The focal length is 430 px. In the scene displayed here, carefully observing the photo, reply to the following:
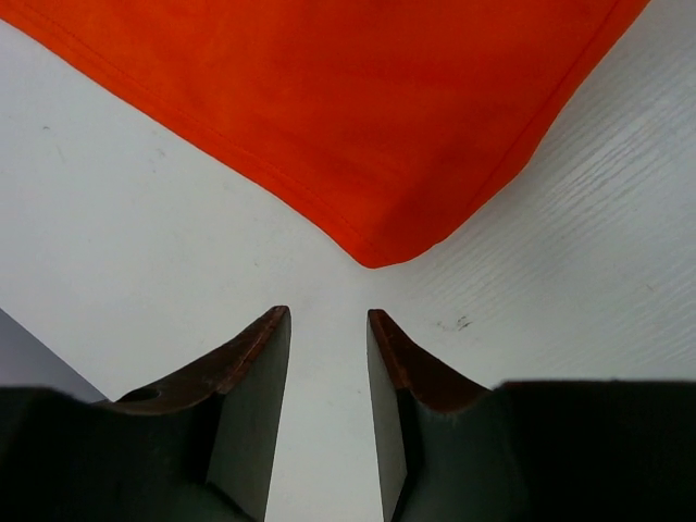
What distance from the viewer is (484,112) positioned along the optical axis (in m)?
0.17

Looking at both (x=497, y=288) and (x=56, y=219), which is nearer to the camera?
(x=497, y=288)

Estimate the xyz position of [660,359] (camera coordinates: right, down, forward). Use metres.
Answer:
(0.147, 0.042, 0.195)

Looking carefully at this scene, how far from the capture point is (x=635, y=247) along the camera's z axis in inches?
7.01

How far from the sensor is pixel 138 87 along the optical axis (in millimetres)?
219

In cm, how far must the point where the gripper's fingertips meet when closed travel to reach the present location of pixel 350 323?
9.7

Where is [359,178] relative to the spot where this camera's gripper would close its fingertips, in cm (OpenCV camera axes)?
(1.3, -5.8, 4.6)

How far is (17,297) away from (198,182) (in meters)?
0.23

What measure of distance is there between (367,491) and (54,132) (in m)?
0.32

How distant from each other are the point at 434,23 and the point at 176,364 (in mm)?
277

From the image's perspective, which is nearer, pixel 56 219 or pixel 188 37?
pixel 188 37

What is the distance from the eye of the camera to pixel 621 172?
168 mm

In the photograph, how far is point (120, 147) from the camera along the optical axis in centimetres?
24.4

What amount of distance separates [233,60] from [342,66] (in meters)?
0.05

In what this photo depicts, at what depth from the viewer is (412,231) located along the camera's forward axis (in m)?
0.20

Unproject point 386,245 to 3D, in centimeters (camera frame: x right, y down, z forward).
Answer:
(2.0, -1.1, 20.3)

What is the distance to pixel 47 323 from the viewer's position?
349mm

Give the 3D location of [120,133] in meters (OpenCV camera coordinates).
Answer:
(-0.127, -0.077, 0.240)

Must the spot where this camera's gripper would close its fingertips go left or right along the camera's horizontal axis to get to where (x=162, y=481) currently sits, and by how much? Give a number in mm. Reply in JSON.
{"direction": "left", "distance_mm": 18}

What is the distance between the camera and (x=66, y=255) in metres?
0.30

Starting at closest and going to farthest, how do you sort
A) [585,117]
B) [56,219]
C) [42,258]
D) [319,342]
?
[585,117]
[319,342]
[56,219]
[42,258]

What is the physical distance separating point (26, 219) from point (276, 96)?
0.744 ft

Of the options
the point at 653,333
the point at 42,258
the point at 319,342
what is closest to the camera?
the point at 653,333

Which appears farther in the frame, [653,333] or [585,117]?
[653,333]

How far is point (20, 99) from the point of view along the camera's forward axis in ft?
0.83

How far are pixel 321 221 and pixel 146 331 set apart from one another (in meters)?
0.18

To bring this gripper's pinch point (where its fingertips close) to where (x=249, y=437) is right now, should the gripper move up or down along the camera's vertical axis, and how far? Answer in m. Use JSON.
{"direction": "down", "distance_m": 0.020}
